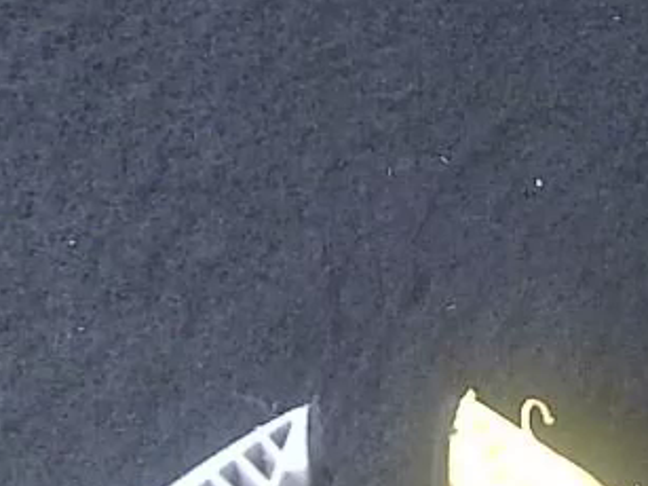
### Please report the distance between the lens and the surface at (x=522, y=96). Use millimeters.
197 mm

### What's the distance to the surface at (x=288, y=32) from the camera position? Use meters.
0.208 m

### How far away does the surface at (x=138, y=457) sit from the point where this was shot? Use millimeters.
169 mm

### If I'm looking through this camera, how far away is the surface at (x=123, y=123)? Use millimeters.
200 mm

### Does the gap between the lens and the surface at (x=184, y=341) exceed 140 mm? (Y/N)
Y

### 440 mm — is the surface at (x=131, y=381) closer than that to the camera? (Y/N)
Y

